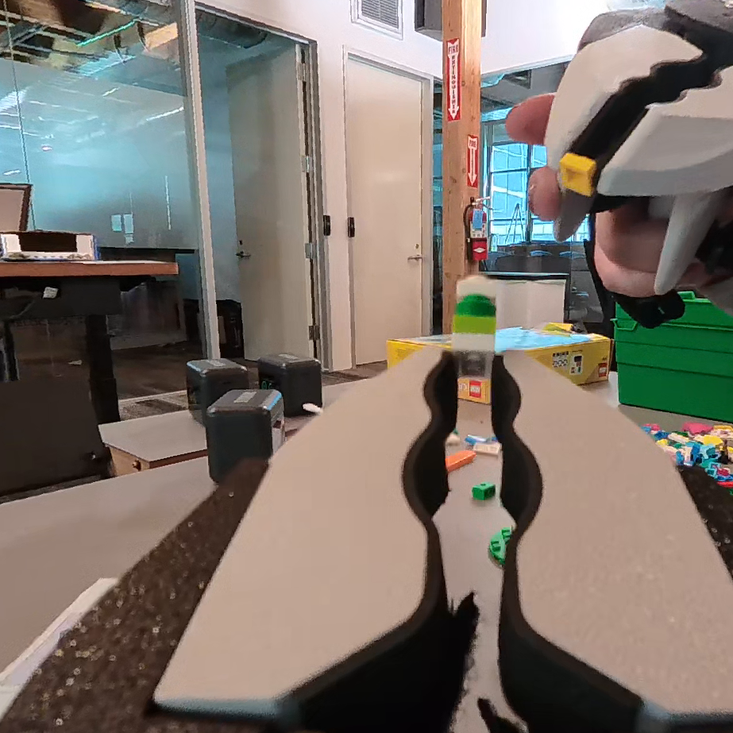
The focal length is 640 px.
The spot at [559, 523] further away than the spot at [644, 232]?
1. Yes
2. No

2. No

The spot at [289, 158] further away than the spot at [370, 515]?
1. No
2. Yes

2. Yes

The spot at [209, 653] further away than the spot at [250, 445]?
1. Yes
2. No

2. No

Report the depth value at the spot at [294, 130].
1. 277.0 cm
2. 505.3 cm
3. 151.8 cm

2. 505.3 cm

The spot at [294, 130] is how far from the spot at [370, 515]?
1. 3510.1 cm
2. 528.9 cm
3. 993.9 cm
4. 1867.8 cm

2. 528.9 cm

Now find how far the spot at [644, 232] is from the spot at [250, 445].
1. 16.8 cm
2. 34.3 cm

2. 34.3 cm

